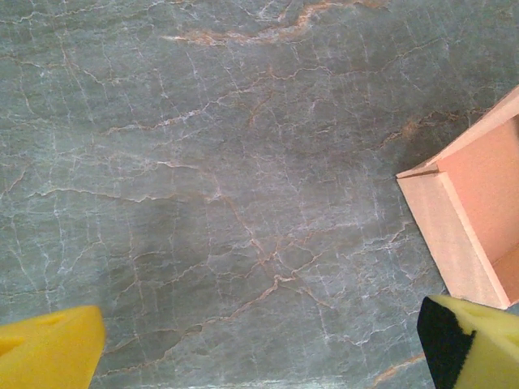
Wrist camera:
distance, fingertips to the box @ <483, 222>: 0.245 meters
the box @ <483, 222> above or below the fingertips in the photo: above
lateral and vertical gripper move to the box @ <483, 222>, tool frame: right: 0.181 meters, down: 0.059 meters
